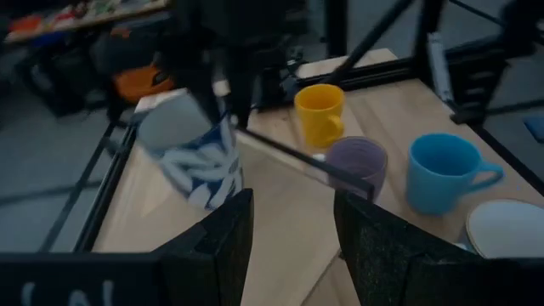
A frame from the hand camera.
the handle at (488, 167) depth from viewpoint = 0.37 meters
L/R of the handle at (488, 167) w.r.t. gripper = right
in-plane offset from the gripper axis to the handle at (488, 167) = right by 0.28 meters, then down by 0.08 meters
